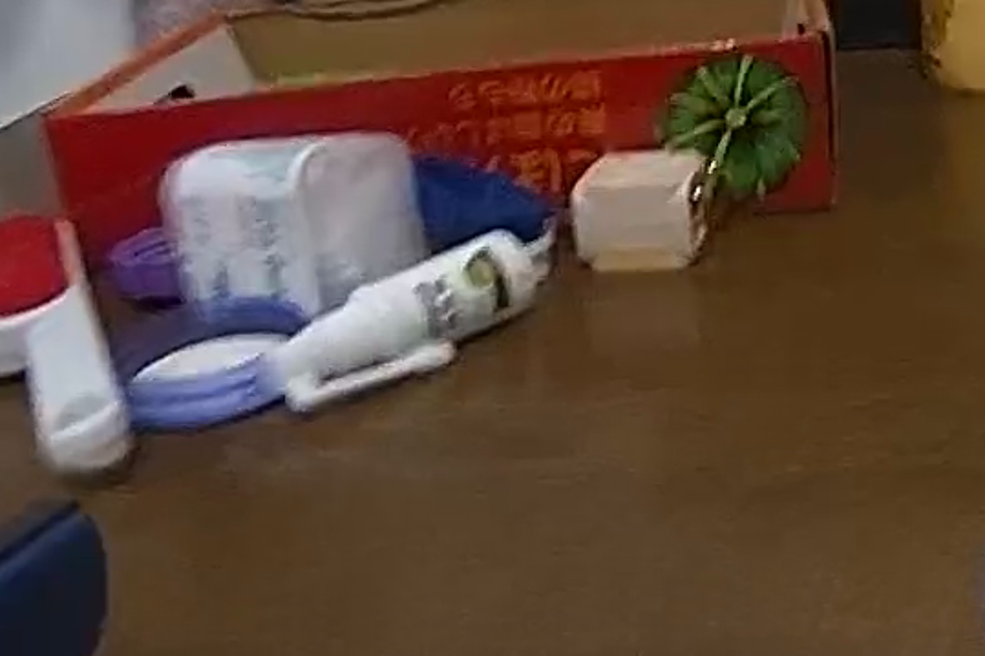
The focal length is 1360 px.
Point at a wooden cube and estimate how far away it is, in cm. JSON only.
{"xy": [636, 211], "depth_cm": 48.6}
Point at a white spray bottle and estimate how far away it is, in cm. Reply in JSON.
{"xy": [413, 320], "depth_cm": 42.6}
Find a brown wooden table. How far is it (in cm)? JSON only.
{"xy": [733, 485], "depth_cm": 34.2}
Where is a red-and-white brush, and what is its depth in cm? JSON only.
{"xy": [30, 320], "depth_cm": 45.3}
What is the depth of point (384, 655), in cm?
29.1
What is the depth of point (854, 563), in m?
0.299
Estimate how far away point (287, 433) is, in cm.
40.0
